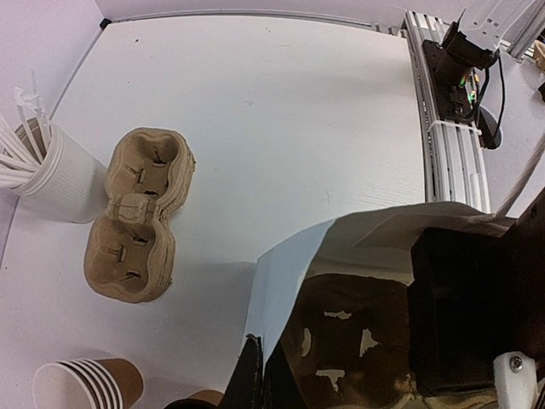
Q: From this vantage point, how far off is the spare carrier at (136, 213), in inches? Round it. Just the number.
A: 12
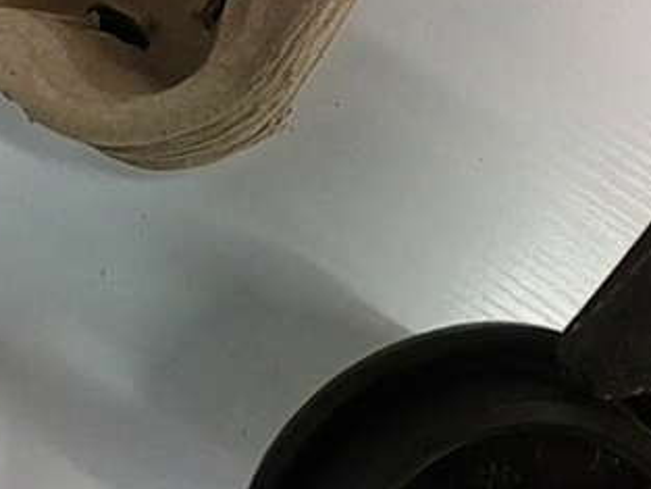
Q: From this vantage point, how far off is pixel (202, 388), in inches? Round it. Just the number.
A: 9
